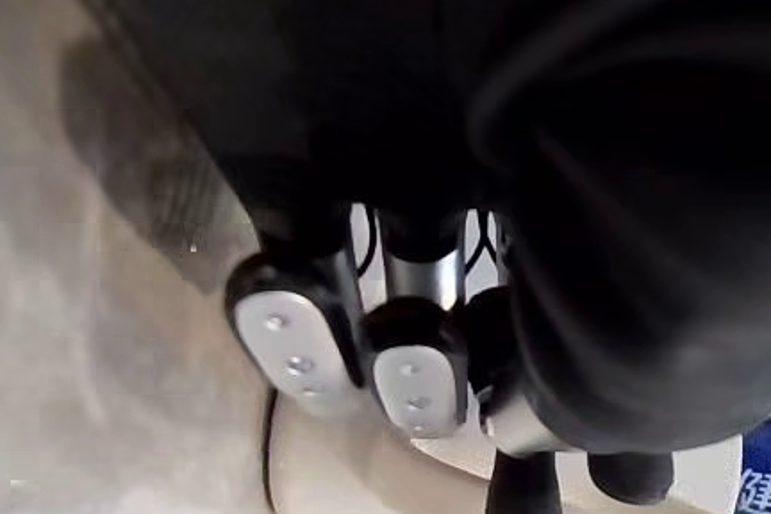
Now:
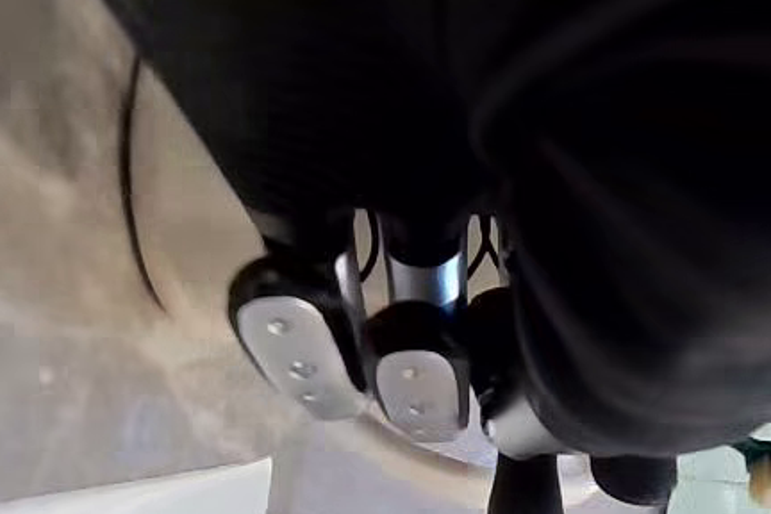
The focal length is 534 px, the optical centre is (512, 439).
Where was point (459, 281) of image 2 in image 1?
on the gripper
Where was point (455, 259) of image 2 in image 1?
on the gripper
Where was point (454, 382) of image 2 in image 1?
on the gripper
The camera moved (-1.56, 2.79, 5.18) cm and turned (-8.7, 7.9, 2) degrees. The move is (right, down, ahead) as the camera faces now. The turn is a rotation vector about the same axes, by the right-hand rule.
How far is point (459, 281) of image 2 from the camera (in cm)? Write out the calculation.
Match in image 1: it moves with the camera, so can't triangulate
Estimated depth ≈ 11.0 cm
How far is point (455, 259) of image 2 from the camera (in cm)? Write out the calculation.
Match in image 1: it moves with the camera, so can't triangulate
Estimated depth ≈ 10.4 cm
